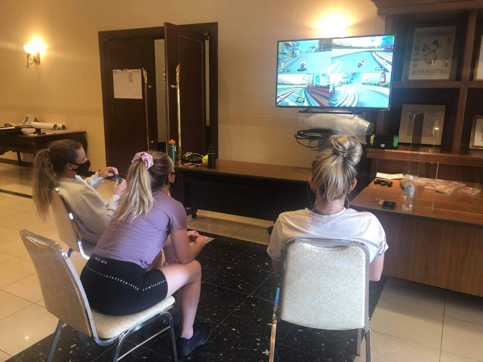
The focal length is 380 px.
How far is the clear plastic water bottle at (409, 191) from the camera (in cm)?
226.0
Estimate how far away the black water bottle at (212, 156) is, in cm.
331.8
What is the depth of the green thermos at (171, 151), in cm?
335.5
